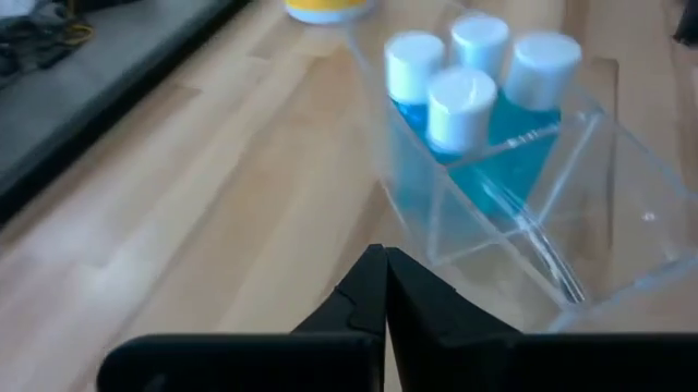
Operator: Compare the depth of pixel (585, 257) and pixel (671, 101). Which is farther?
Robot: pixel (671, 101)
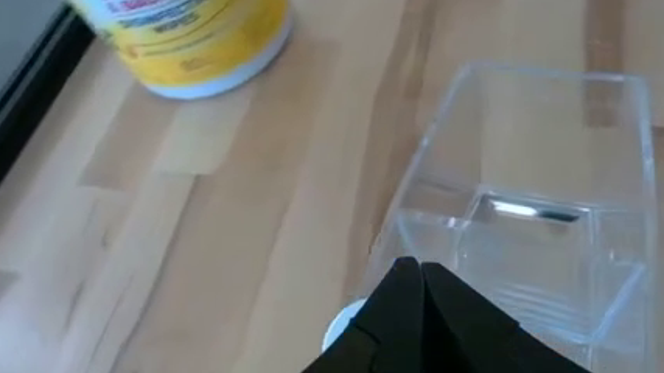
Operator: Compare the depth of pixel (310, 66) and pixel (470, 125). Which is farther?
Robot: pixel (310, 66)
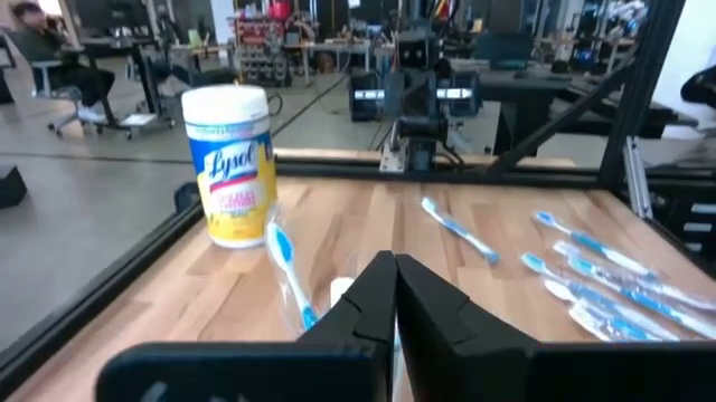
Operator: Compare the depth of pixel (256, 106) and pixel (583, 229). Which is farther?
Robot: pixel (583, 229)
